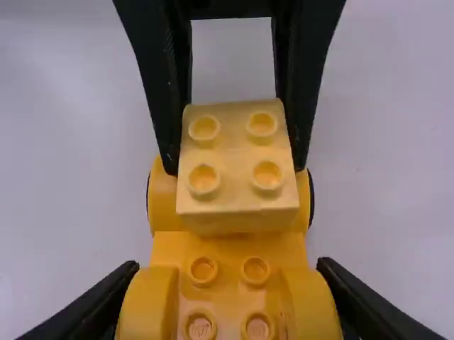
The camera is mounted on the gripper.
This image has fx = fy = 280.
how far forward must the claw go to be level with the pale block at (235, 159)
Use metres. Answer: 0.007
need to line up on the pale block at (235, 159), how much each way
Use metres. Answer: right 0.002, up 0.040
